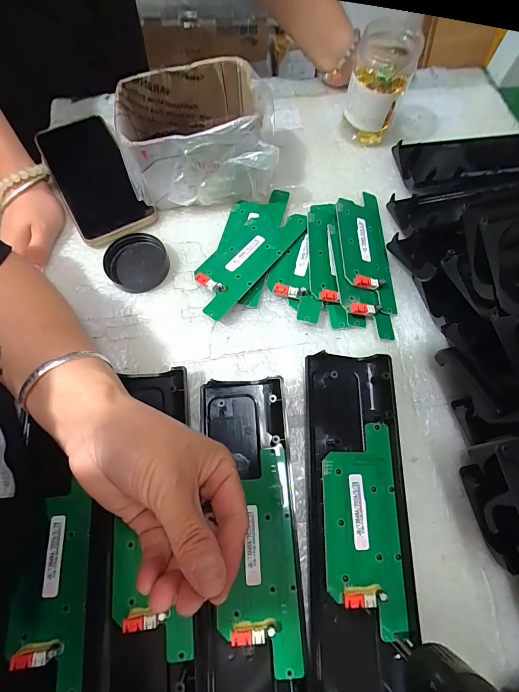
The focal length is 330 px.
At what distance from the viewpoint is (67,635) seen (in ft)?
0.709

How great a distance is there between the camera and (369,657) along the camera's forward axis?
0.218 m

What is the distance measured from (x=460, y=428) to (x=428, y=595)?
4.84 inches

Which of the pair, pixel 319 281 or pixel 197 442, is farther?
pixel 319 281

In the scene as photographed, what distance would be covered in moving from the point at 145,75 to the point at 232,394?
0.978 feet

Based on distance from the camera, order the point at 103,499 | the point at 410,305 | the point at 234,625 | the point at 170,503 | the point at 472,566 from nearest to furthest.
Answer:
the point at 170,503, the point at 103,499, the point at 234,625, the point at 472,566, the point at 410,305

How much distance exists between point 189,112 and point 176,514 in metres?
0.368

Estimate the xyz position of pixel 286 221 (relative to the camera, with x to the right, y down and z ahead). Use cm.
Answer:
(2.7, -12.6, 33.4)

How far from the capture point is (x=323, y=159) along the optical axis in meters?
0.377

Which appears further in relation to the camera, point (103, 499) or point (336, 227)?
point (336, 227)

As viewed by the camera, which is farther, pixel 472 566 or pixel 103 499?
pixel 472 566

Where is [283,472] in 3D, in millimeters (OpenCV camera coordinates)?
(18, 95, 248)

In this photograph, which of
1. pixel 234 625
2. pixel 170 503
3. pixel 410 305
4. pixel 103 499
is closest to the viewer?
pixel 170 503

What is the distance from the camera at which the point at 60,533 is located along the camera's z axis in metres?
0.236

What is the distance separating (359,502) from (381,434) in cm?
5.3

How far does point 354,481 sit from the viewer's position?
9.64 inches

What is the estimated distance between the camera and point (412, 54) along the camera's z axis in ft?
1.047

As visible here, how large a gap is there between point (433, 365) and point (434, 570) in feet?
0.511

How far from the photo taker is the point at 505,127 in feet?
1.289

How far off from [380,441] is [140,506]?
0.580 ft

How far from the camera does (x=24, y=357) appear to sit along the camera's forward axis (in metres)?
0.218

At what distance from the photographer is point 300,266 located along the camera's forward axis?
314 mm

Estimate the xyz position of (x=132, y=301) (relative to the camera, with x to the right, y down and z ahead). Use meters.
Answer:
(-0.119, -0.041, 0.308)
